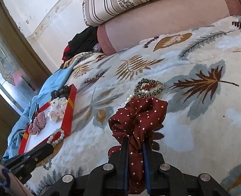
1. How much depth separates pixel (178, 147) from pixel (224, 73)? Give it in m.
Pixel (224, 73) is more remote from the camera than pixel (178, 147) by 0.04 m.
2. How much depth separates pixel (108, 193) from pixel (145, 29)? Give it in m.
Pixel (145, 29) is more remote from the camera than pixel (108, 193) by 0.50 m.
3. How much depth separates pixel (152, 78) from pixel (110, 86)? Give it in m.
Pixel (110, 86) is more remote from the camera than pixel (152, 78) by 0.07 m.
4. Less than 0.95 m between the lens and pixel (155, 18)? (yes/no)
yes
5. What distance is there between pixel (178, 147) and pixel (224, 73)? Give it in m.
The distance separating pixel (178, 147) and pixel (224, 73) is roughly 0.17 m.
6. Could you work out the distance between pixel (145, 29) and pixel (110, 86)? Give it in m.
As the crow flies, pixel (145, 29) to pixel (110, 86) is 0.37 m.
